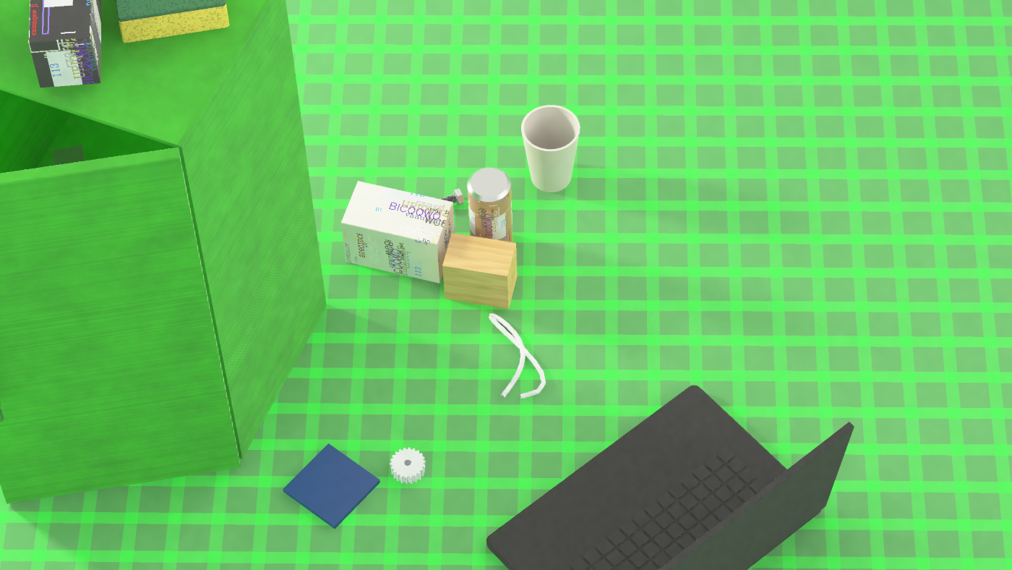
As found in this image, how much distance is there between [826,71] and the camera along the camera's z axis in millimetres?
3516

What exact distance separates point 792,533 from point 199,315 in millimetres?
739

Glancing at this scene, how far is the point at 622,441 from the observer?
3182mm

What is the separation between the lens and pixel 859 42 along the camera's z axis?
11.623 ft

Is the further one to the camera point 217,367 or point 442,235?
point 442,235

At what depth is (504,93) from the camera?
3.505 metres

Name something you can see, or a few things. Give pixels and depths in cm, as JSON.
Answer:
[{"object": "can", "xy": [490, 204], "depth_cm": 324.7}, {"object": "gear", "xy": [408, 465], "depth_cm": 318.3}]

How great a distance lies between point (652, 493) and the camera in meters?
3.140

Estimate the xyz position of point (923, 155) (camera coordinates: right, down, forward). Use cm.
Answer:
(53.3, -16.6, 343.3)

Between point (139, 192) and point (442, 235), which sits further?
point (442, 235)

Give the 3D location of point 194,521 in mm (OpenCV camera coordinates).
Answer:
(-364, 276, 3146)

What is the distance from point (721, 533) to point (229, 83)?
0.713m

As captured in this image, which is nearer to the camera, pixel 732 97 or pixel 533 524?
pixel 533 524

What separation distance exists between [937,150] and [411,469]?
816 millimetres

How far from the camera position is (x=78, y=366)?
9.707 feet

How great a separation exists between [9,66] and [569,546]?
2.804 ft

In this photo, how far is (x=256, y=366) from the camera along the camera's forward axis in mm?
3138

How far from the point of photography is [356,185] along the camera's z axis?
3.319 metres
